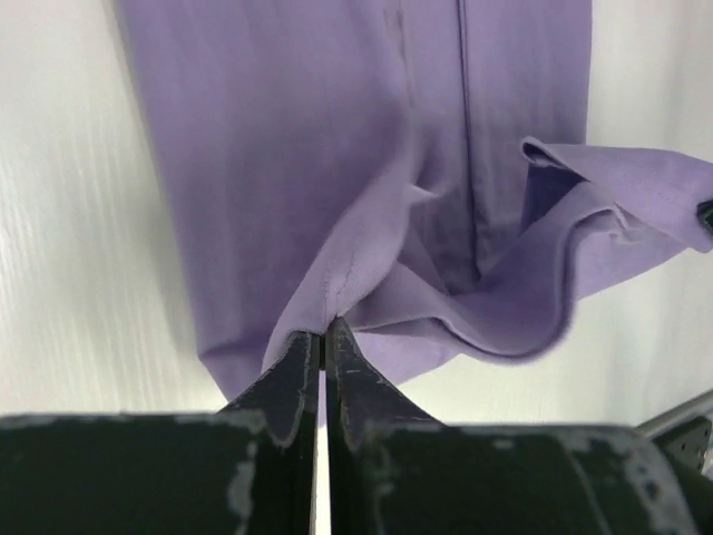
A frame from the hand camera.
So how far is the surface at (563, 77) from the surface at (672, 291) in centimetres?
about 23.1 cm
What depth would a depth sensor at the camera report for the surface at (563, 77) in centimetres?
about 28.4 cm
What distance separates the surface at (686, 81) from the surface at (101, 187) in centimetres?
about 38.6 cm
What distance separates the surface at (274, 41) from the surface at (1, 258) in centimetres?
about 13.4 cm
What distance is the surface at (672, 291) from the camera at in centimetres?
about 41.1 cm
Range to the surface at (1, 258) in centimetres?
about 16.8 cm
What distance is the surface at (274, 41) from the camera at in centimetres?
about 19.8 cm
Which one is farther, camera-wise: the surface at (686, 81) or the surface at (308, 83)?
the surface at (686, 81)
